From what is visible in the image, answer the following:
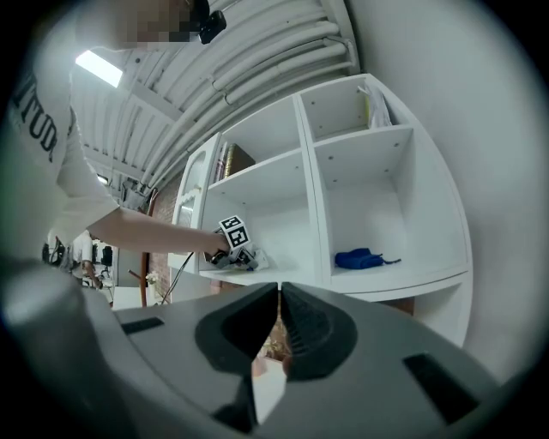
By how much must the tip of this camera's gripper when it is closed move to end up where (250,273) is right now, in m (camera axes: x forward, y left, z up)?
(0.271, 0.074, -0.118)

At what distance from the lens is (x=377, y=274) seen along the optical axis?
176mm

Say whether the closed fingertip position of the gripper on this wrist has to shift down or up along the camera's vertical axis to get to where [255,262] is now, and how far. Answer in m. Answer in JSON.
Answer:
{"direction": "down", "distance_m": 0.113}

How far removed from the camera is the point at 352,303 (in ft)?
0.202

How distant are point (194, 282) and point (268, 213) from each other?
0.563m

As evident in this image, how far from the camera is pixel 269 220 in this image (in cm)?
58.0

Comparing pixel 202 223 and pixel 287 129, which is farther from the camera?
pixel 287 129

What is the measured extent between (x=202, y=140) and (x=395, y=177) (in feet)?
5.530

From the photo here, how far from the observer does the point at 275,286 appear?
101 millimetres

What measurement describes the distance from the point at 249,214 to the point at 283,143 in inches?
16.38

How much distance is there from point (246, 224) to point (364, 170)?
0.552 metres

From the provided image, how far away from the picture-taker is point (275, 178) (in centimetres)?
42.0

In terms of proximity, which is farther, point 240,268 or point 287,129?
point 287,129

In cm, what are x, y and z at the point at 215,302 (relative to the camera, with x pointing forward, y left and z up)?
(6.5, 3.6, -4.9)

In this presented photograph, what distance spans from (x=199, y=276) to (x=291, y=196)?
66.3 cm

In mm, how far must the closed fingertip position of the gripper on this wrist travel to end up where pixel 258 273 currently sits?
290

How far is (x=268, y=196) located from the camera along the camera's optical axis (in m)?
0.545

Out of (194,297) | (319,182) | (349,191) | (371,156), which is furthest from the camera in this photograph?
(194,297)

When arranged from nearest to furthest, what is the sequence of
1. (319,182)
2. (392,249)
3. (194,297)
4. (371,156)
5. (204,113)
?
(319,182) < (371,156) < (392,249) < (194,297) < (204,113)

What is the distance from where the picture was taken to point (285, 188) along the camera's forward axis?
0.480 metres

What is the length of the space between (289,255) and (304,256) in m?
0.059

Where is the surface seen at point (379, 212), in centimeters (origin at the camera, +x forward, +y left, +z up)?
(37.7, -35.2, 2.2)

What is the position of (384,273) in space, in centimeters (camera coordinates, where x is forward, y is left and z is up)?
(17.3, -18.2, -9.3)

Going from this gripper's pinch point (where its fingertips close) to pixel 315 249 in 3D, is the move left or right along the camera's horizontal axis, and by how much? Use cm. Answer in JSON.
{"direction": "right", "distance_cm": 7.8}

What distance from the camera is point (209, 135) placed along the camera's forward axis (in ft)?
3.804

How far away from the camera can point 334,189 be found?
1.540ft

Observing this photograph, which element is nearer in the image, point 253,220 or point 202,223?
point 202,223
